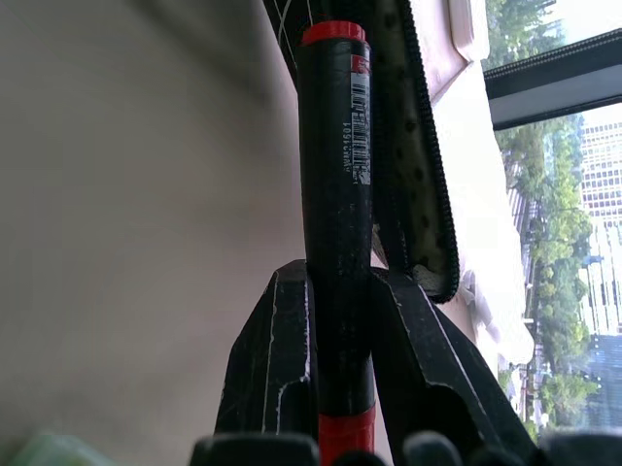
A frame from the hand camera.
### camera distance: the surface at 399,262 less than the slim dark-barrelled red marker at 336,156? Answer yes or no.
No.

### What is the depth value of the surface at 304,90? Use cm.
I'd estimate 9.0 centimetres.

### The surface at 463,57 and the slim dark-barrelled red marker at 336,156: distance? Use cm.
Just about 48.9 centimetres.

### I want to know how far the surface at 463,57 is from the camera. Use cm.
Roughly 48.6 centimetres from the viewpoint.

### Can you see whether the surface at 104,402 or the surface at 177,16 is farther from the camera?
The farther one is the surface at 177,16.

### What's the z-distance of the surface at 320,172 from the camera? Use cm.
Roughly 8.9 centimetres from the viewpoint.

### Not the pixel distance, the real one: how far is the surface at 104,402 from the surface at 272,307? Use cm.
Roughly 7.9 centimetres in a straight line.

